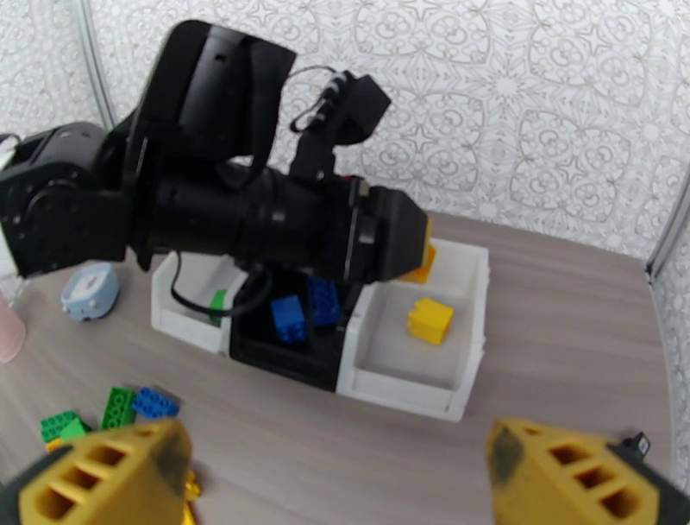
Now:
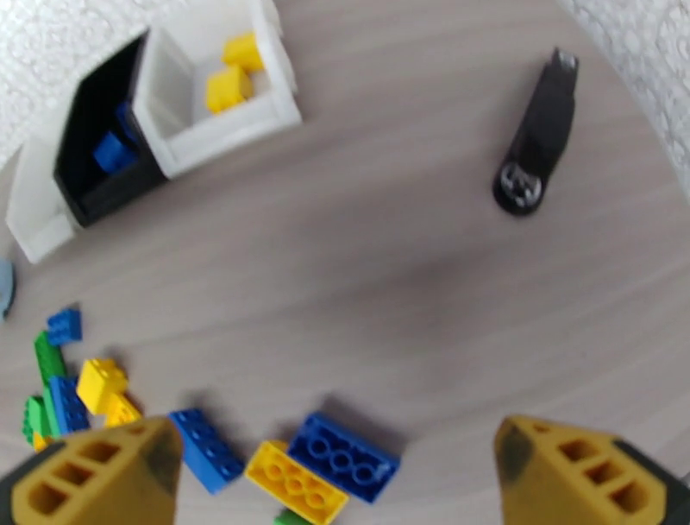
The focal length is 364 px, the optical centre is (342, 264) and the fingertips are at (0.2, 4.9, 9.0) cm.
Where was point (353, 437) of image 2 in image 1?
out of view
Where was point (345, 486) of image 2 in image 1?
out of view
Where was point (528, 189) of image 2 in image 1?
out of view
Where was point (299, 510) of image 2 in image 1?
out of view
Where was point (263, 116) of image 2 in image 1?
[438, 404]
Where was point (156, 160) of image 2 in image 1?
[338, 376]
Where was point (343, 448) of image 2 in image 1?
out of view
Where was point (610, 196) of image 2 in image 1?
out of view
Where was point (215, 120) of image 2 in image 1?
[401, 382]
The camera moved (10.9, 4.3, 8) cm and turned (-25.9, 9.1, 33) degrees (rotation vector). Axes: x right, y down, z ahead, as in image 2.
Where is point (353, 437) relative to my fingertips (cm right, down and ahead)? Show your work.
In image 1: out of view, so can't triangulate
Estimated depth ≈ 19.4 cm
Right of the camera ≈ 0.6 cm
Down from the camera ≈ 10.1 cm
Offset = (right, down, depth) - fingertips = (0.6, 10.1, 19.4) - (0.2, 4.9, 9.0) = (0.4, 5.2, 10.4) cm
Between the fingers? no
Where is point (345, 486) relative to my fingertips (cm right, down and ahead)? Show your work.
In image 1: out of view, so can't triangulate
Estimated depth ≈ 18.4 cm
Right of the camera ≈ 0.2 cm
Down from the camera ≈ 13.1 cm
Offset = (right, down, depth) - fingertips = (0.2, 13.1, 18.4) - (0.2, 4.9, 9.0) = (0.0, 8.2, 9.4) cm
Between the fingers? no
